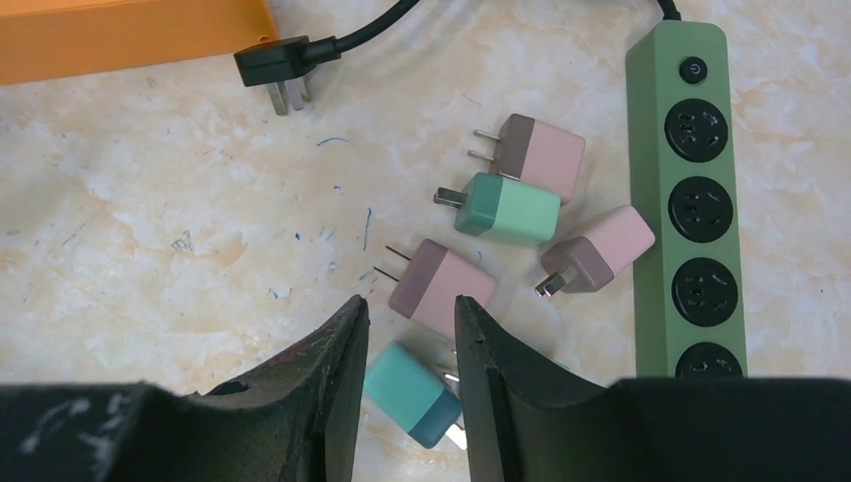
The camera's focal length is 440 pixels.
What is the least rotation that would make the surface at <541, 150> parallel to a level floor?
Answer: 2 degrees
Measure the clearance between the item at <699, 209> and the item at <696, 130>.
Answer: 0.009 metres
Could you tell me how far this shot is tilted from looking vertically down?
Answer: 9 degrees
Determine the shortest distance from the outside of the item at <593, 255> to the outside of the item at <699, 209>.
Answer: 0.023 metres
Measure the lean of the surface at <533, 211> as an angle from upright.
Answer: 85 degrees
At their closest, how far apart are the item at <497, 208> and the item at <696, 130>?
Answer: 0.078 metres
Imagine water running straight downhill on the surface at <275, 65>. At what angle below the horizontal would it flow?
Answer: 27 degrees
